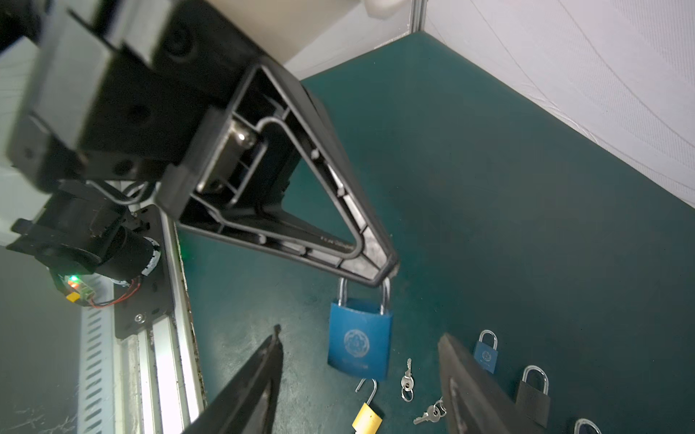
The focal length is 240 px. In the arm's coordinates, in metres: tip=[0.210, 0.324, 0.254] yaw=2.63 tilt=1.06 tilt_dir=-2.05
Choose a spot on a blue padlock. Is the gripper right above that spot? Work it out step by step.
Blue padlock: at (358, 347)
Spot straight below the gripper: (357, 348)
Error right in the image ~ 0.000 m
Error up in the image ~ 0.000 m
Image right, in the arm's axes = (cos(yaw), sin(yaw)) = (cos(2.63), sin(2.63)) = (-0.872, 0.490)
Image up, in the arm's axes = (-sin(yaw), cos(yaw)) = (-0.490, -0.872)
Move = error right * image right + error up * image up = 0.000 * (-0.872, 0.490) + 0.000 * (-0.490, -0.872) = (0.000, 0.000) m
New position = tip + move = (0.210, 0.324) + (0.000, 0.000) = (0.210, 0.324) m
Distance to move = sqrt(0.000**2 + 0.000**2) = 0.000 m
Lined up (within 0.02 m)? 0.000 < 0.02, so yes
